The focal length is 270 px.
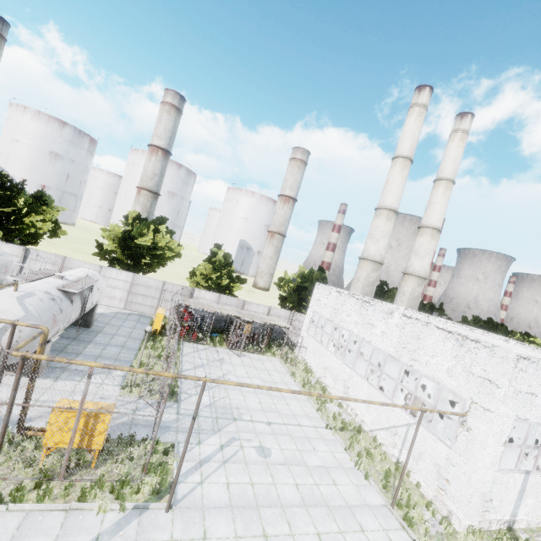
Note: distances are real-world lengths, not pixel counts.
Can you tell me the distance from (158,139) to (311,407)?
7038 centimetres

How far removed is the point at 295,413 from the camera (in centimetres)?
1694

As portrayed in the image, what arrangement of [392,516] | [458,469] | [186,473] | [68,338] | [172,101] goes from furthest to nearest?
[172,101] > [68,338] > [458,469] > [392,516] > [186,473]

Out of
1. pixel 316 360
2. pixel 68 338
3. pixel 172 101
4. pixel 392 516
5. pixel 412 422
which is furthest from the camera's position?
pixel 172 101

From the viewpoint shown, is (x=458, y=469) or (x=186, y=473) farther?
(x=458, y=469)

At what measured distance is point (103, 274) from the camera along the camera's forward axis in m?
25.9

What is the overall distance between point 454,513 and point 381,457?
3569mm

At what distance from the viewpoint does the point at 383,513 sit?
11242 millimetres

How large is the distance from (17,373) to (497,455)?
17766 mm

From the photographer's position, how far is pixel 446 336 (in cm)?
1412

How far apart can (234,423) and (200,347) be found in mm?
9695

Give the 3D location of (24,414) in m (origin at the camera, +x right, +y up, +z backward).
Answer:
(-8.12, -4.77, -8.95)

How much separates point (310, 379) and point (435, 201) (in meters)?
26.9

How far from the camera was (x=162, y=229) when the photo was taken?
30000 millimetres

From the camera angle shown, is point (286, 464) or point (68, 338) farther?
point (68, 338)

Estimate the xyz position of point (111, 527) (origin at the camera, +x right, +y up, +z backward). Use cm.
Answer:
(-461, -745, -782)

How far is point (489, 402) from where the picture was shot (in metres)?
11.6

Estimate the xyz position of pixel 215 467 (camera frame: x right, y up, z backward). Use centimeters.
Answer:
(-223, -805, -1108)

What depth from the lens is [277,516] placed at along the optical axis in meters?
9.70

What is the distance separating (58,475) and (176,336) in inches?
254

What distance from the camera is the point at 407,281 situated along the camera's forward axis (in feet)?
111

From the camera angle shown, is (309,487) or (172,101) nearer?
(309,487)

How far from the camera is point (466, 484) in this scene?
11.6 m
